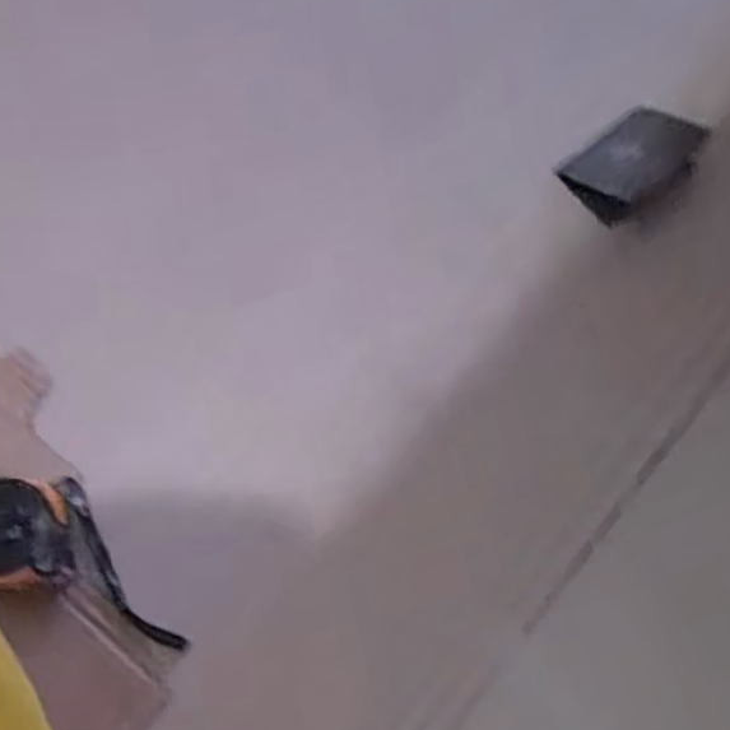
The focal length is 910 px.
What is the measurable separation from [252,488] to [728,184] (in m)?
0.359

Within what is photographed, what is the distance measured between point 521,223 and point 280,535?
0.243m

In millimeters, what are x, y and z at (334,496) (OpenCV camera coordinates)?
(-17, 75, 510)

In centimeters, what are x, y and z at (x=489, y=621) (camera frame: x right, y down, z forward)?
(7.0, 14.3, 50.0)

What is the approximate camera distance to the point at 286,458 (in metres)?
0.515

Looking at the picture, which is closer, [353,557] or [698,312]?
[353,557]

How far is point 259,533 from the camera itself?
50.3 cm

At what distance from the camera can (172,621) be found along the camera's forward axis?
491 millimetres

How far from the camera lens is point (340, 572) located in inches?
19.61

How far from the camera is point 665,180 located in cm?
58.7

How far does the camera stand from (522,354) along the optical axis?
0.548 meters

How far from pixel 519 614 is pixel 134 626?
21.3 centimetres

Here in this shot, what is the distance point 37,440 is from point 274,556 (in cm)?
15.7

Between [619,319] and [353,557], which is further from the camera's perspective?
[619,319]

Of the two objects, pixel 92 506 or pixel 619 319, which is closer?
pixel 92 506

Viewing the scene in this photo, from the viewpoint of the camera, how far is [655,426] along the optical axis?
1.748ft

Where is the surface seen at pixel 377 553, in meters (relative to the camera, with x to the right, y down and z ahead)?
(0.007, 0.106, 0.503)

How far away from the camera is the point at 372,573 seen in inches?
19.67

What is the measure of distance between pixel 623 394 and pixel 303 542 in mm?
208

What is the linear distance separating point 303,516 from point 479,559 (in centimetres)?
10.2

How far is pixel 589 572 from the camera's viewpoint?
1.687 feet
